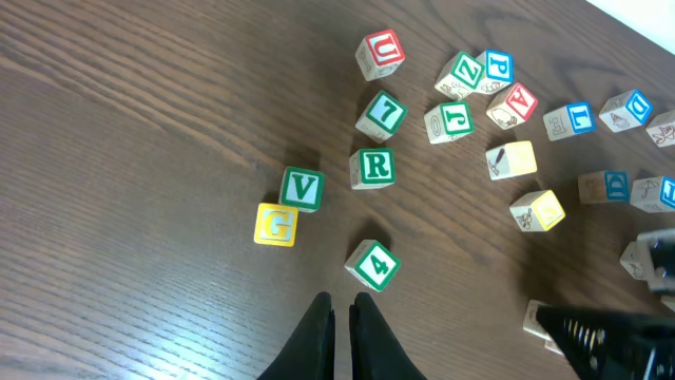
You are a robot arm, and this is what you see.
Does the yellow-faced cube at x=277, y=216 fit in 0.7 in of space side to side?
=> Nope
